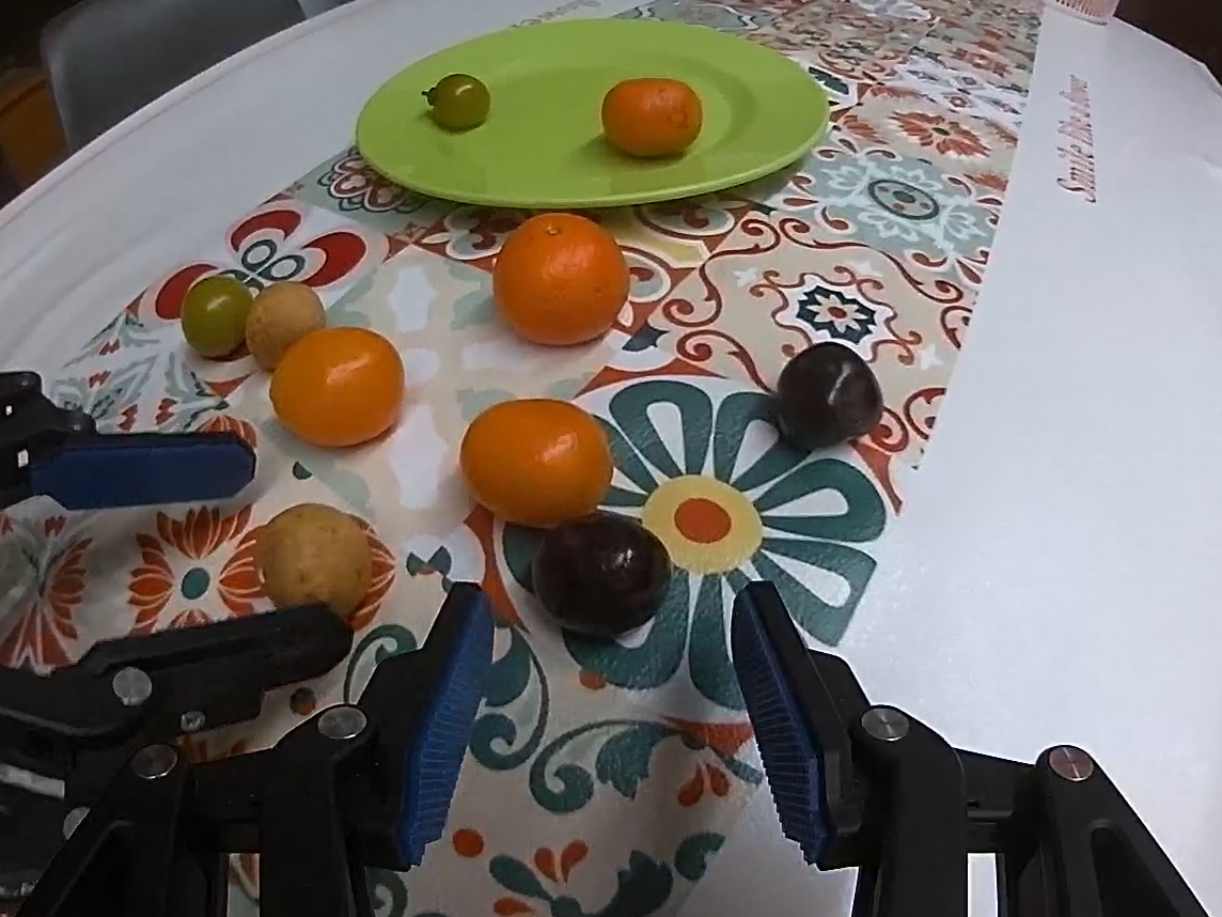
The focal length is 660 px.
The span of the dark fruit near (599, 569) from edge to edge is 2.7 centimetres.
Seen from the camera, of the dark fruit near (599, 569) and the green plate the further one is the green plate.
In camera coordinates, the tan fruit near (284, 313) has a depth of 18.4 centimetres.
